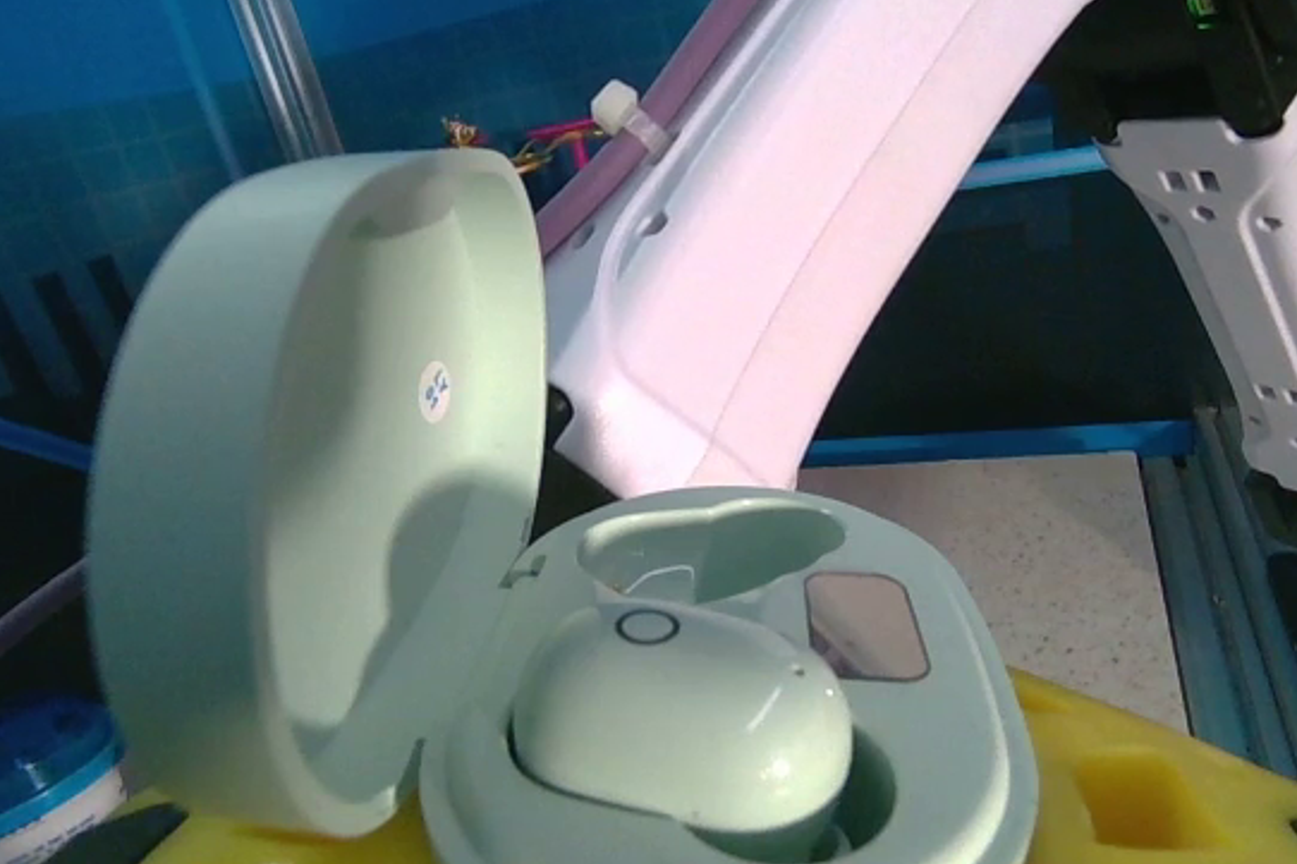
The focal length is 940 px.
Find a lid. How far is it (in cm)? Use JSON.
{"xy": [321, 432], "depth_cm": 6.4}
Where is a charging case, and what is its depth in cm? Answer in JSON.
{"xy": [326, 601], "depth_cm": 6.3}
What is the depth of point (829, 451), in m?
0.81
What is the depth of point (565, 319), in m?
0.15
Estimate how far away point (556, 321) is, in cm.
15.7
